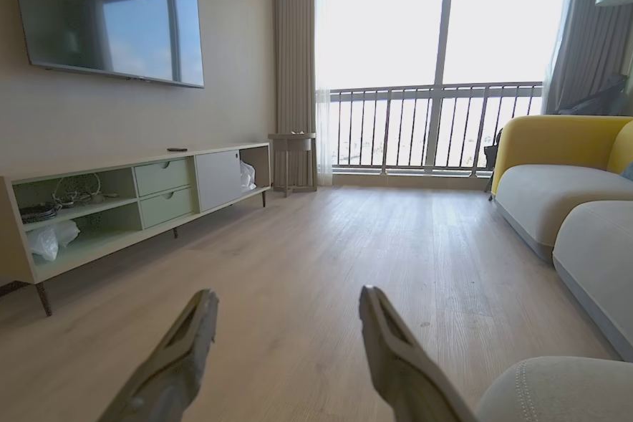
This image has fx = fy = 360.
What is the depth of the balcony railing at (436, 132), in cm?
336.3
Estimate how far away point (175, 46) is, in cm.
210.7
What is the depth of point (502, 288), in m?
1.371
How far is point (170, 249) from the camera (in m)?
1.909
